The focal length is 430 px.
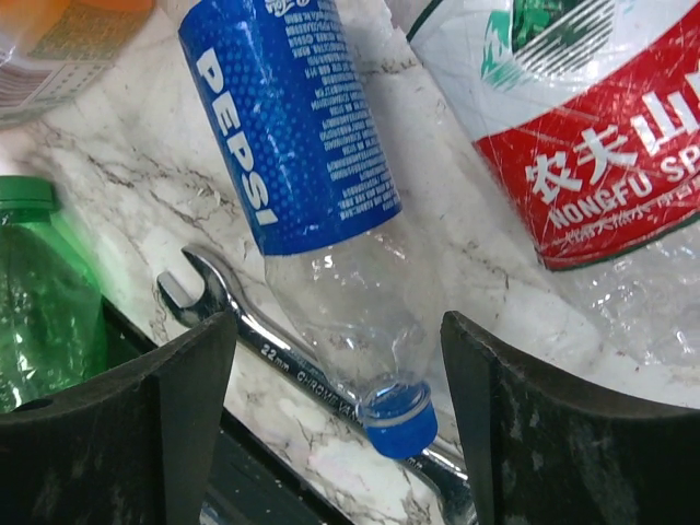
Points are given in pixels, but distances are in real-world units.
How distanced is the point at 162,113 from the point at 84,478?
0.176m

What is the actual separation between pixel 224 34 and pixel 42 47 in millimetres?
88

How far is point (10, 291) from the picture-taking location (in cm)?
20.4

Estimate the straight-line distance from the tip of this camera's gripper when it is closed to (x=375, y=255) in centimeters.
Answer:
2.7

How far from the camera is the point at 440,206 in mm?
173

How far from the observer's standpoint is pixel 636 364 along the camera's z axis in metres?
0.167

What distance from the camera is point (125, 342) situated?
0.833ft

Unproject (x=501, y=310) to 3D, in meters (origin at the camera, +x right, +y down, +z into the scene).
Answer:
(0.061, 0.018, 0.177)

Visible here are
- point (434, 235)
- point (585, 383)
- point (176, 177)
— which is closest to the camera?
point (585, 383)

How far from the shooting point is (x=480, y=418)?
0.102 meters

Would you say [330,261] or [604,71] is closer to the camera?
[604,71]

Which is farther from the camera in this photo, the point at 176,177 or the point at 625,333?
the point at 176,177

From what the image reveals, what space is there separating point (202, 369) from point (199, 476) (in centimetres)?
2.8

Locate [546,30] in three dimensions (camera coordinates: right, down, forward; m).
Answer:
(0.045, -0.054, 0.098)

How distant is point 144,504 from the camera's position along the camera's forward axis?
84 mm

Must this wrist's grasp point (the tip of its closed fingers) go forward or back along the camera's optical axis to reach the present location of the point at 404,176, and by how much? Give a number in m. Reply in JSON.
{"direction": "forward", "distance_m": 0.025}

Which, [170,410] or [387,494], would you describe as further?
[387,494]

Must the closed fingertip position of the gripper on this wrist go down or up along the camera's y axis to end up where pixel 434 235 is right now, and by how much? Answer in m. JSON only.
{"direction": "up", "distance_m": 0.032}

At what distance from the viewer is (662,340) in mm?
129

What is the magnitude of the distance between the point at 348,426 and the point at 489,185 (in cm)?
13.6

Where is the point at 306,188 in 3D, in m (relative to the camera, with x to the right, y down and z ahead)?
(-0.014, -0.023, 0.127)

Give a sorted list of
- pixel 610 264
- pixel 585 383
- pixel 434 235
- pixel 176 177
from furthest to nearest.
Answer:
pixel 176 177 → pixel 434 235 → pixel 610 264 → pixel 585 383

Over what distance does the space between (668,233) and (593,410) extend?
0.219 ft

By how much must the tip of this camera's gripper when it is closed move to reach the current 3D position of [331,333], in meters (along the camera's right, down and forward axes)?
(-0.002, 0.005, 0.008)

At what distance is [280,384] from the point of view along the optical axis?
225 mm

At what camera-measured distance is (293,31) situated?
118 millimetres

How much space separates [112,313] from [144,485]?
7.71 inches
